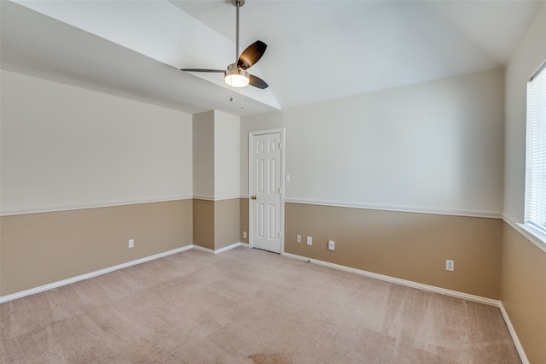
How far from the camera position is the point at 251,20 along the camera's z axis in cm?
247

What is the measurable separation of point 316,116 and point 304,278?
2.34 meters

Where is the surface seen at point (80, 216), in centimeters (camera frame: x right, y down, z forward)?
(-251, 45, 314)

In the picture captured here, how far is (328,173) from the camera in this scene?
3.57 m

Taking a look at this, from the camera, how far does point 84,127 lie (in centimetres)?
316

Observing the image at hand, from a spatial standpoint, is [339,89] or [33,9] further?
[339,89]

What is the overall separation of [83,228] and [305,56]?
3626 mm

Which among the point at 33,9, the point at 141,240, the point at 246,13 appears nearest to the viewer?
the point at 33,9

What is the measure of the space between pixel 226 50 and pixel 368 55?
1.63 m

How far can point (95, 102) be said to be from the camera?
10.6 feet

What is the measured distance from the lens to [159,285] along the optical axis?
2982mm

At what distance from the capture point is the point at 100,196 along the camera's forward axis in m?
3.32

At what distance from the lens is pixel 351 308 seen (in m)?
2.47

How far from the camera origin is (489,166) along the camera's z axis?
2510mm

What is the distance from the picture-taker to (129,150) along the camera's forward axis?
3.61 meters

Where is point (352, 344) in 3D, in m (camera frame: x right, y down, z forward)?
(0.65, 1.33, 1.96)

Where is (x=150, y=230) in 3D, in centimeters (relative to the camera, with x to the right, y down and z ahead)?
(-199, 78, 390)

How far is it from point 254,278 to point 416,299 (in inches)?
75.0

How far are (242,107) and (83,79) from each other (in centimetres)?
202

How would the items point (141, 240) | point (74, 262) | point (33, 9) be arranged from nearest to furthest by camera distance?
point (33, 9), point (74, 262), point (141, 240)

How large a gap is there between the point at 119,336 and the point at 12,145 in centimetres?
239

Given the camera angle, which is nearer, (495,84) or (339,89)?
(495,84)
